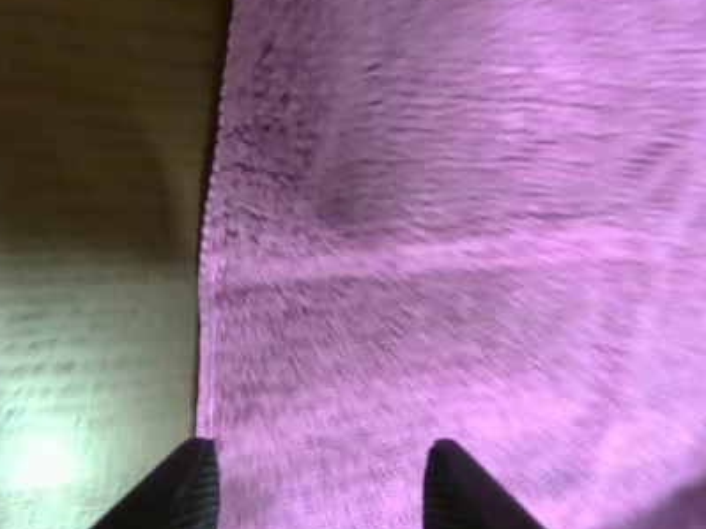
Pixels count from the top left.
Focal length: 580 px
**Question:** Checking: how far is the surface at 556,170 from my camera right now? Give it in inches. Number only.
**Answer:** 6.3

**Question:** Which one is closer to the lens, the surface at 531,391 or the surface at 174,356, in this image?
**Answer:** surface at 174,356

**Question:** How much is the distance from the surface at 531,391 to the surface at 345,395? Give it in inches. Number only.
**Answer:** 2.7

